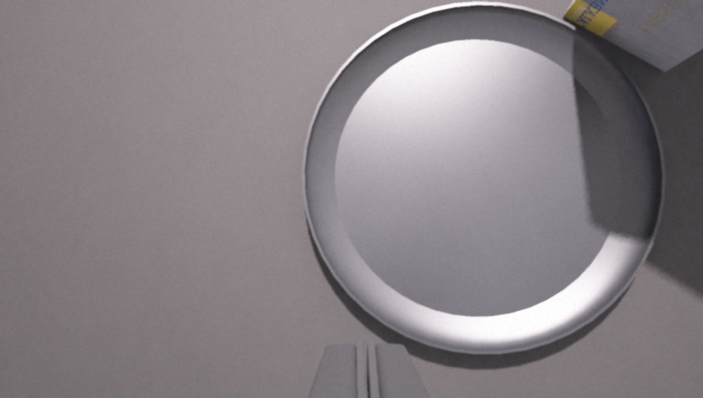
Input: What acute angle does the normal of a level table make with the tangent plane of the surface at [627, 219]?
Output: 65°
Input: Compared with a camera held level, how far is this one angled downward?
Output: 83°
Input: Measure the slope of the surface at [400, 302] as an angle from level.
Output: 23°
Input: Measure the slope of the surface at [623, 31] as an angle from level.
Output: 90°
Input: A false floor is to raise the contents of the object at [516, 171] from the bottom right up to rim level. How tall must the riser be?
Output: 0.4 inches
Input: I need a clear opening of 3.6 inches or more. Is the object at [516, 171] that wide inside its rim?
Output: yes
